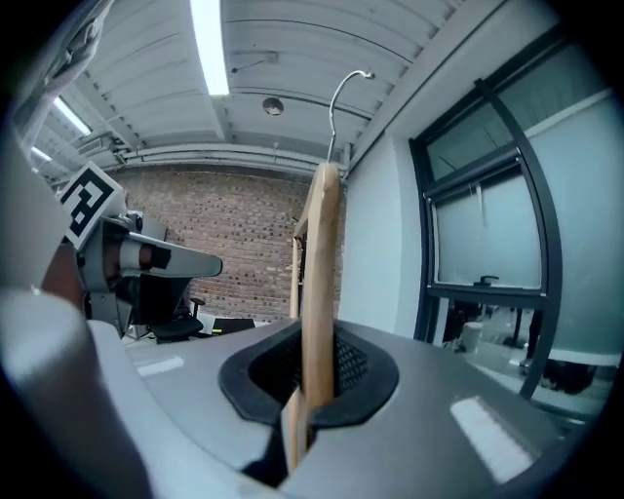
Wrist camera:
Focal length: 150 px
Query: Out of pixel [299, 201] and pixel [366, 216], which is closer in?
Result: pixel [366, 216]
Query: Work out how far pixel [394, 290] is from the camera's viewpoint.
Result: 1022 millimetres
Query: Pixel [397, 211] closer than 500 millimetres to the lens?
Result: nope
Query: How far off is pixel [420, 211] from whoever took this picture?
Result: 1086 millimetres
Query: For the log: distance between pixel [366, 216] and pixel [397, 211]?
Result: 499 millimetres
